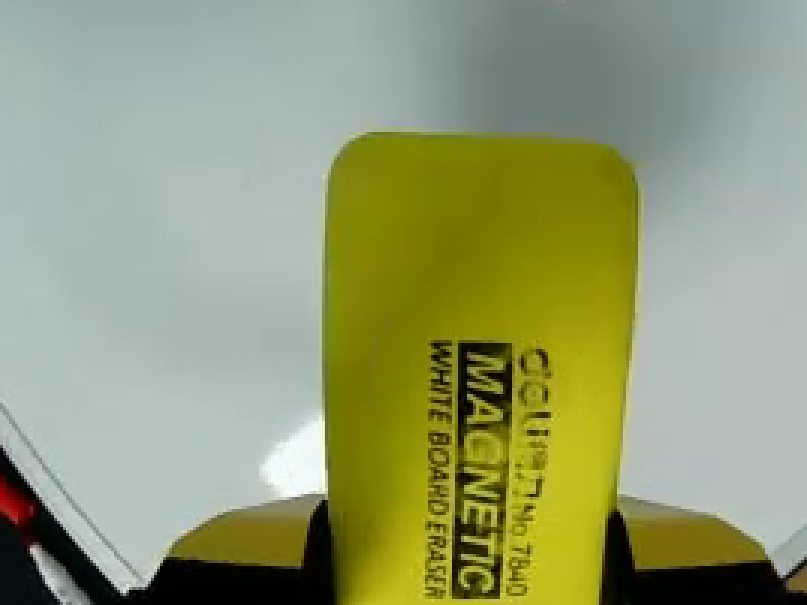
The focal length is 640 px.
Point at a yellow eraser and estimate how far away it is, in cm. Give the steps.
Pixel: (483, 254)
Opposite edges: (326, 430), (621, 430)
Apparent size = 621 − 326 = 295 px
Physical size ≈ 4.3 cm
Depth = focal length × physical size / apparent size = 640 × 4.3 / 295 = 9.3 cm
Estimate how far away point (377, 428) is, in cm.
8.7
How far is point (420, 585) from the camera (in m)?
0.086
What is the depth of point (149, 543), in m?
0.241
